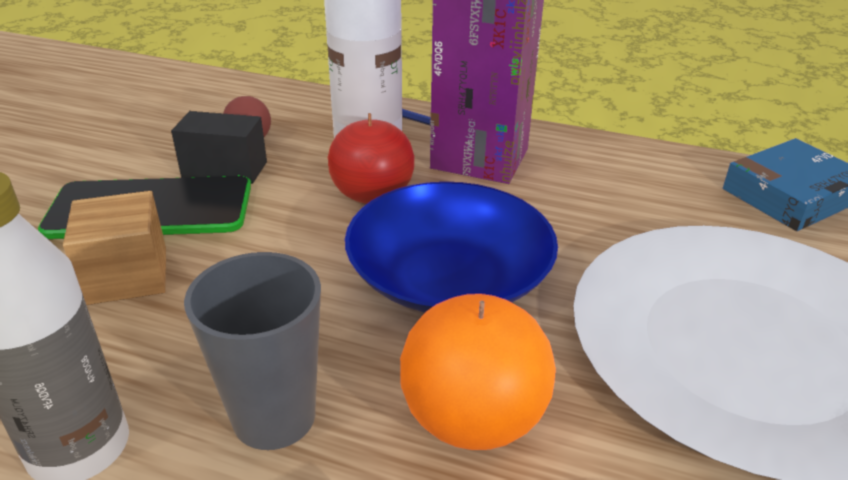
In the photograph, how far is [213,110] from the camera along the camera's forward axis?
2.349ft

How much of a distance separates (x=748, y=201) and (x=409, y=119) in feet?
1.022

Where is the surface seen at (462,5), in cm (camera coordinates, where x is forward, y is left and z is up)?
(53.7, -2.8, 17.3)

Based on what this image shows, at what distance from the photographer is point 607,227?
56.2cm

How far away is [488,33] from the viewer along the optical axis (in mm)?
542

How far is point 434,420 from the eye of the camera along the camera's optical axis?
36.0 cm

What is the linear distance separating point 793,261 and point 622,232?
4.67 inches

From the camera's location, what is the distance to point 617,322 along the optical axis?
0.459 metres

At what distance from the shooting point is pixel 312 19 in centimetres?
286.3

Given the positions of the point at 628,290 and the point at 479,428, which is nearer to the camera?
the point at 479,428

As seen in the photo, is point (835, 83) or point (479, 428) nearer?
point (479, 428)

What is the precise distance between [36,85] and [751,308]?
0.710 metres

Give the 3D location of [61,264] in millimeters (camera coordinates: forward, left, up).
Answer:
(327, 163, -11)

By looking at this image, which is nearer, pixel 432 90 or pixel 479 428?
pixel 479 428

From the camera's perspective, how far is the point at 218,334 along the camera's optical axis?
33.1cm

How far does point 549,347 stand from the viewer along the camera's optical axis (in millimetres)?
377

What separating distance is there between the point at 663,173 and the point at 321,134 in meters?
0.309
